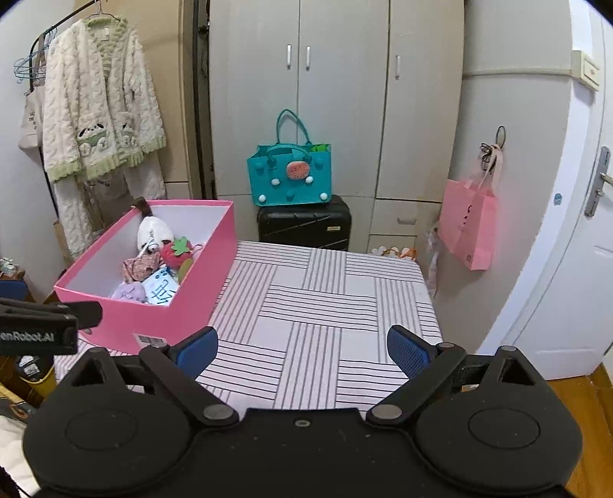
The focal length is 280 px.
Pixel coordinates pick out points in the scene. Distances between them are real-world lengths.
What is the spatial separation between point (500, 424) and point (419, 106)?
1254 millimetres

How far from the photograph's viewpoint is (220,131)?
3.415ft

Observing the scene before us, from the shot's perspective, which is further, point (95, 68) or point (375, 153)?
point (375, 153)

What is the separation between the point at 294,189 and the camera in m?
1.02

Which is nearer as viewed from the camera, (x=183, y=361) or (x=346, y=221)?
(x=183, y=361)

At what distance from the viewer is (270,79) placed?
930mm

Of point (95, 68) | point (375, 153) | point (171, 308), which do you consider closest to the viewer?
point (171, 308)

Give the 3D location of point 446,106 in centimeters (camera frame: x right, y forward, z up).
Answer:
(62.3, 97.2, 68.7)

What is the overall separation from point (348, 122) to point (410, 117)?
271mm

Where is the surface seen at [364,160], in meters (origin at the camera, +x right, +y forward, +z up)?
(0.268, 1.129, 0.448)

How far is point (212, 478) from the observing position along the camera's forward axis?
38 millimetres

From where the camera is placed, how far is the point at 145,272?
0.44 meters

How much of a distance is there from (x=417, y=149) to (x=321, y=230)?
0.57 metres

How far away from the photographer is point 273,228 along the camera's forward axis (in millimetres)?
1048

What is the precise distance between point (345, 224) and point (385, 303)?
25.18 inches

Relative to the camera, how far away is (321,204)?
3.524ft

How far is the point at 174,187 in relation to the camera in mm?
1293

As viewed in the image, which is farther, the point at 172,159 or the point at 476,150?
the point at 172,159

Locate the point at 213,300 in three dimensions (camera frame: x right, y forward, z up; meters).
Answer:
(-0.137, 0.428, -0.053)

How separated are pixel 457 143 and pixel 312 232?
0.79 meters

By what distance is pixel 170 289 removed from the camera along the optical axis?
42.4cm

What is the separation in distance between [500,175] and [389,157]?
1.630 ft

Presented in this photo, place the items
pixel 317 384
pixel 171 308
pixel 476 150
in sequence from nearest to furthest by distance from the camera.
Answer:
pixel 171 308 → pixel 317 384 → pixel 476 150
